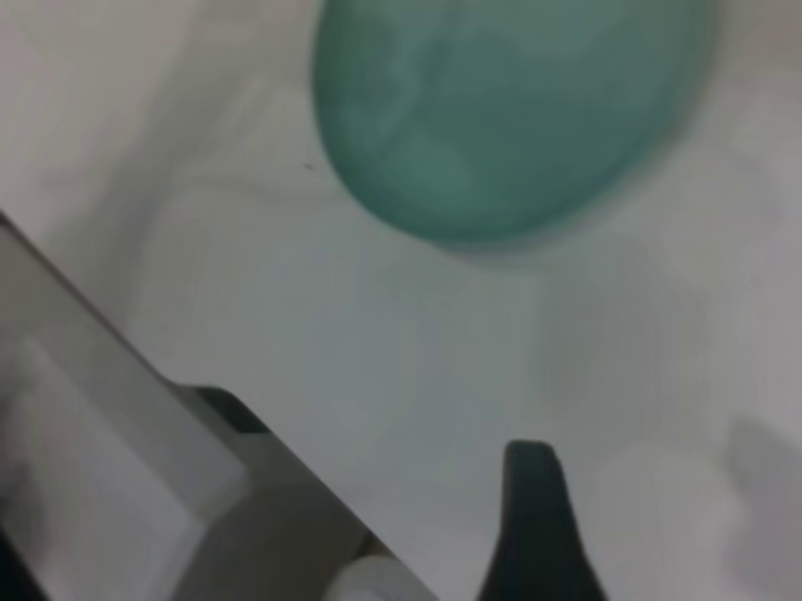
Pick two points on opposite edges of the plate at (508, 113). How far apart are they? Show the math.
Real span ≈ 18.8 cm
Edges: (317, 123), (682, 123)
Apparent span = 682 − 317 = 365 px
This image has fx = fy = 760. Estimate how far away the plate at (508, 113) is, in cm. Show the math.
Distance from the camera = focal length × real span / apparent span = 760 × 18.8 / 365 = 39.1 cm
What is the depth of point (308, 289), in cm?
41.9
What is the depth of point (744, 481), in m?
0.293
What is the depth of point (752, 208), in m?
0.305
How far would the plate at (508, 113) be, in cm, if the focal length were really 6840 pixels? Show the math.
Distance from the camera = focal length × real span / apparent span = 6840 × 18.8 / 365 = 352.3 cm
